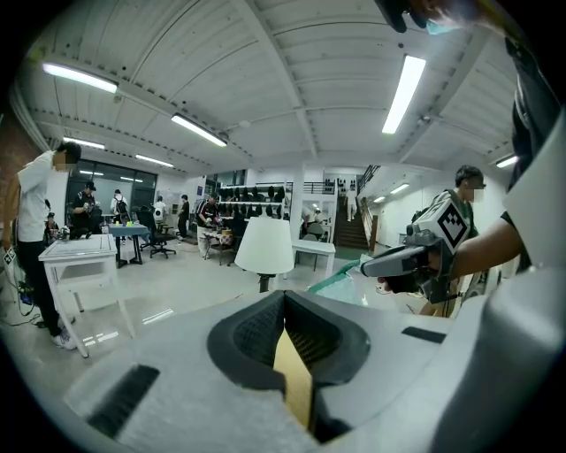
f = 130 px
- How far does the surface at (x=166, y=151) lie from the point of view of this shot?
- 10.0 feet
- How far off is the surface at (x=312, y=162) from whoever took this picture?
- 10.7 feet
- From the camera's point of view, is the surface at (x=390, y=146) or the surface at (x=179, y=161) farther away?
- the surface at (x=179, y=161)
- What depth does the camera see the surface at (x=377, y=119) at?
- 5.4 feet
